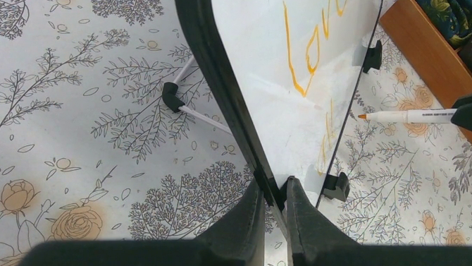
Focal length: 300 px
Which direction, left or right, would the marker at (413, 116) travel in this view if relocated farther from the gripper on the same side?
right
Gripper's trailing side when heading for the marker at (413, 116), camera view: left or right?
left
